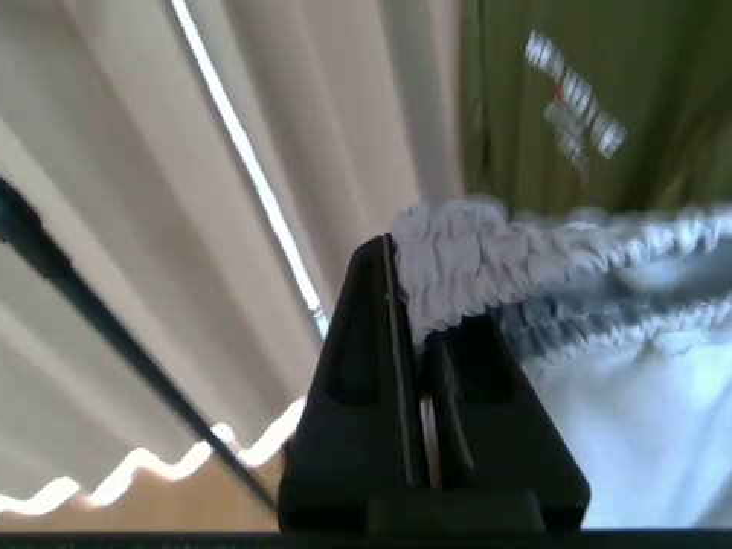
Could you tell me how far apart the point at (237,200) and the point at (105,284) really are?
21.4 cm
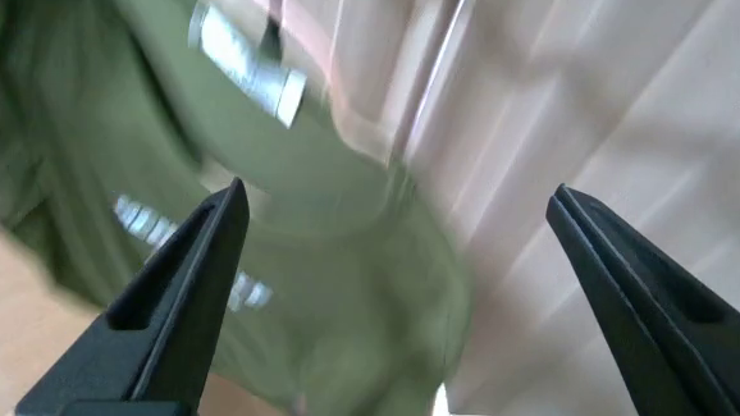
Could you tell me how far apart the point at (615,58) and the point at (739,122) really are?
15.4 cm
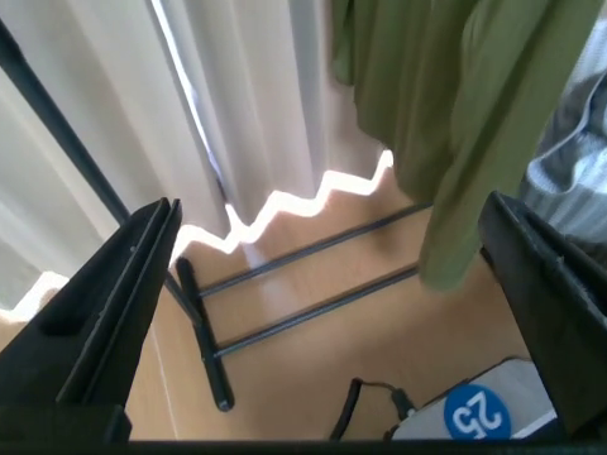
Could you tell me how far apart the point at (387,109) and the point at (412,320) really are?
51.0 cm
